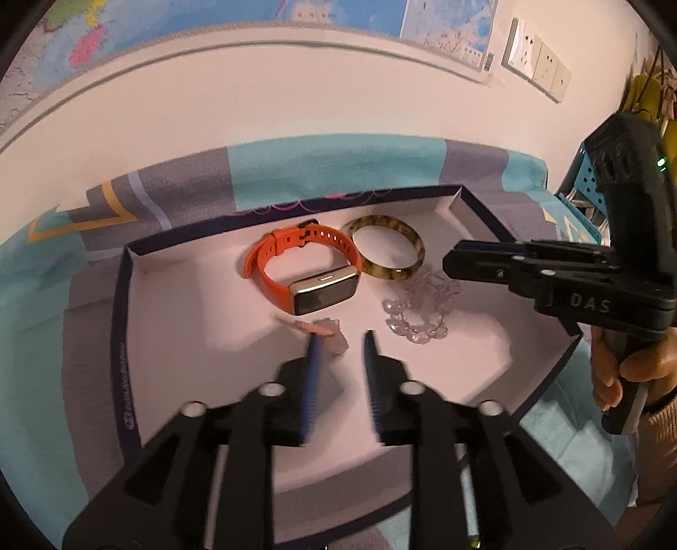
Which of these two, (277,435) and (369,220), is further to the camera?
(369,220)

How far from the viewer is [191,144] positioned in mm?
178

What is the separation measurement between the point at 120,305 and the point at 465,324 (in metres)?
0.225

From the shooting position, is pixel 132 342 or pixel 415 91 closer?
pixel 132 342

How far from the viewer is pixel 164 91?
131mm

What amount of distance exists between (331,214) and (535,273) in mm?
143

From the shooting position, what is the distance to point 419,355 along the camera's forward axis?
0.489 ft

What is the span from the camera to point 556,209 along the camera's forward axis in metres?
0.339

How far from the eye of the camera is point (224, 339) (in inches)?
5.35

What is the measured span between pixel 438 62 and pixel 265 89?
0.617 ft

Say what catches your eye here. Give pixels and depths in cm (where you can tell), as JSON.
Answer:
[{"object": "small pink trinket", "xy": [328, 332], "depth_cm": 14.6}, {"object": "blue basket", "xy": [588, 182]}, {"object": "clear bead bracelet", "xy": [417, 330]}, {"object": "tortoiseshell bangle", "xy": [383, 274]}, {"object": "orange smart band", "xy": [305, 271]}]

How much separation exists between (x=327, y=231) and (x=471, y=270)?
10.0cm

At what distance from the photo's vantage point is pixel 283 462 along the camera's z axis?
10.1 centimetres

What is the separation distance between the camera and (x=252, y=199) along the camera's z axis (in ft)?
0.738

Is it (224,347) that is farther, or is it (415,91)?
(415,91)

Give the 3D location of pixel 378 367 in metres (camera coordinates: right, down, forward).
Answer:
(0.014, 0.035, 0.093)

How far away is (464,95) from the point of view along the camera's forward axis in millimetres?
246

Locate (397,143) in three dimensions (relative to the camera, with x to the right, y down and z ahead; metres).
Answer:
(0.064, -0.144, 0.257)
